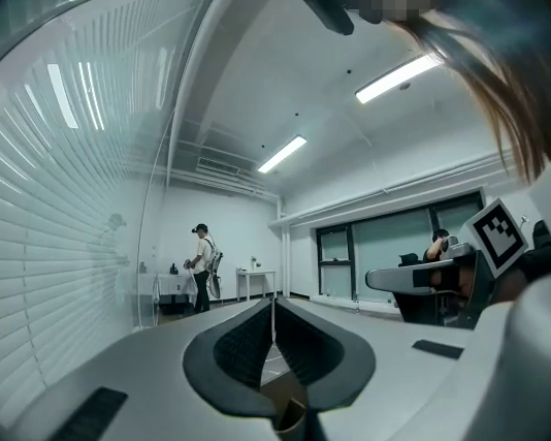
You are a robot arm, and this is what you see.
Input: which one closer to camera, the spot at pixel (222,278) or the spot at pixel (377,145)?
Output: spot at pixel (377,145)
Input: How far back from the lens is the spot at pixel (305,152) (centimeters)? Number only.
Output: 349
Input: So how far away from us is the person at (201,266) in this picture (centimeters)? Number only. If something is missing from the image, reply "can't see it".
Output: 254
